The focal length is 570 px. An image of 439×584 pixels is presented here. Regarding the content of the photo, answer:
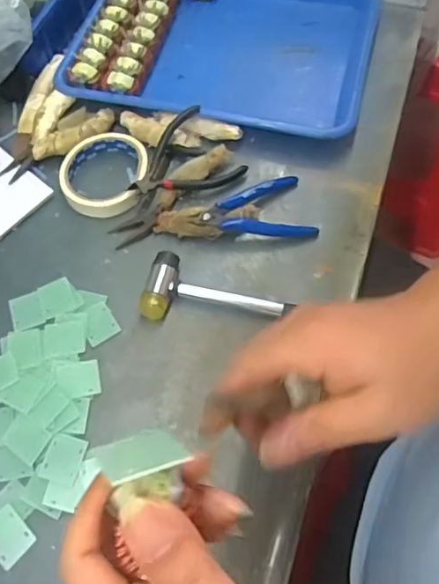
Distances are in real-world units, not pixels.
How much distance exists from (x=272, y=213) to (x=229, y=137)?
0.097 meters

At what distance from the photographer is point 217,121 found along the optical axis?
0.587 meters

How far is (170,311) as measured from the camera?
1.688 ft

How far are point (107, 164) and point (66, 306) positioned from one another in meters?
0.166

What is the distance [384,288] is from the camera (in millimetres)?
579

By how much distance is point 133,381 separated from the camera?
1.606 ft

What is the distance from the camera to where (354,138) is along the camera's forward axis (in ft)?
1.935

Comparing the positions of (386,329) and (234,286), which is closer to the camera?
(386,329)

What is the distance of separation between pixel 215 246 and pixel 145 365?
136 mm

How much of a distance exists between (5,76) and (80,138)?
129 millimetres

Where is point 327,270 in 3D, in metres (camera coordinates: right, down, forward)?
(0.094, -0.024, 0.537)

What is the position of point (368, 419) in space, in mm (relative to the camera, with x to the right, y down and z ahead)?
(72, 62, 314)

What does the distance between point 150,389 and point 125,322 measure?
2.53 inches

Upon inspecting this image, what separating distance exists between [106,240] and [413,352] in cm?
32.2

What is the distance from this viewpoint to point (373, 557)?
45.2cm

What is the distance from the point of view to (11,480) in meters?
0.453

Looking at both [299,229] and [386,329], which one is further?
[299,229]

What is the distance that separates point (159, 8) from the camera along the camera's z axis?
25.26 inches

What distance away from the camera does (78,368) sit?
0.488 meters

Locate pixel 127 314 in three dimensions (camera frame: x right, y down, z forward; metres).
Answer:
(-0.085, 0.016, 0.514)
